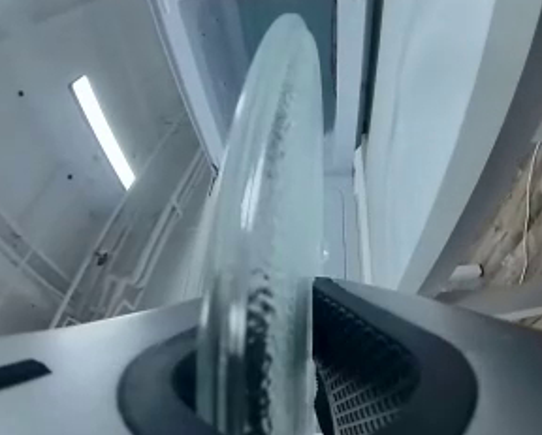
the spot at [539, 183]–the spot at [384, 366] distance (m)	1.17
nearer the camera, the spot at [149, 34] or the spot at [539, 183]	spot at [539, 183]
the spot at [153, 219] range from camera (m)	3.57
farther from viewpoint the spot at [384, 366] vs the spot at [166, 185]	spot at [166, 185]
